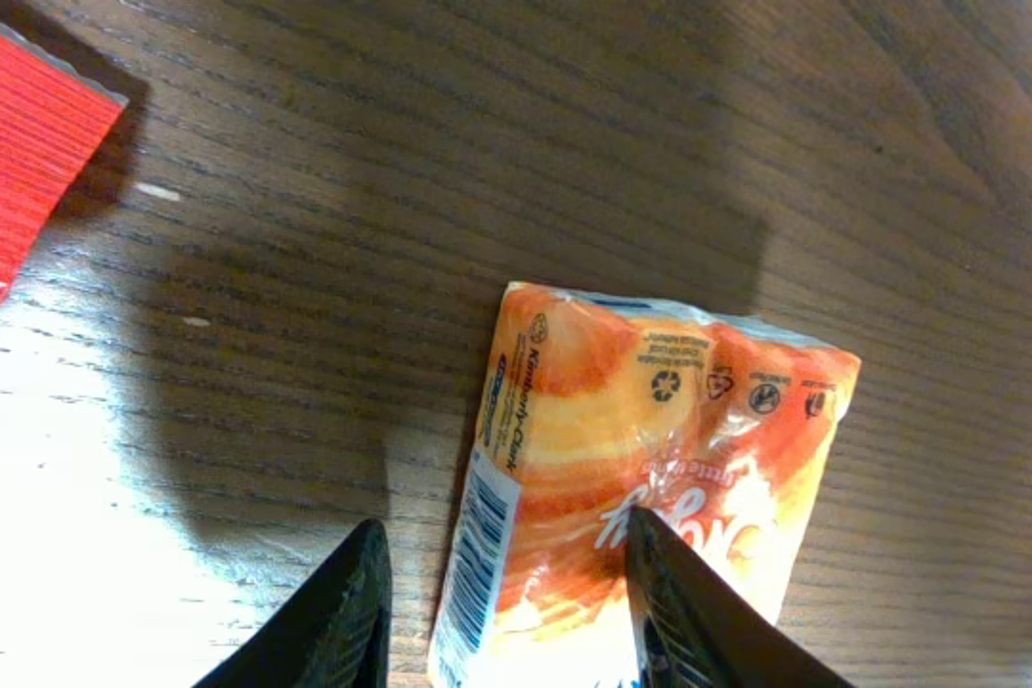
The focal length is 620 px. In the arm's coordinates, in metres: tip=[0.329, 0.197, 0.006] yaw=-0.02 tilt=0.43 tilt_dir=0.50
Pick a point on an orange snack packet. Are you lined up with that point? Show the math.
Orange snack packet: at (666, 408)
Where the gripper would land: (491, 568)
Error right in the image ≈ 0.023 m
Error up in the image ≈ 0.025 m
Image right, in the arm's axes = (cos(yaw), sin(yaw)) = (cos(-0.02), sin(-0.02)) = (1.000, -0.020)
Image up, in the arm's axes = (-sin(yaw), cos(yaw)) = (0.020, 1.000)
Move = error right · image right + error up · image up = 0.023 · (1.000, -0.020) + 0.025 · (0.020, 1.000) = (0.024, 0.025) m
New position = tip + move = (0.329, 0.197) + (0.024, 0.025) = (0.353, 0.222) m
Length of the move = √(0.024² + 0.025²) = 0.035 m
Lined up (within 0.02 m)? 0.035 ≥ 0.02, so no
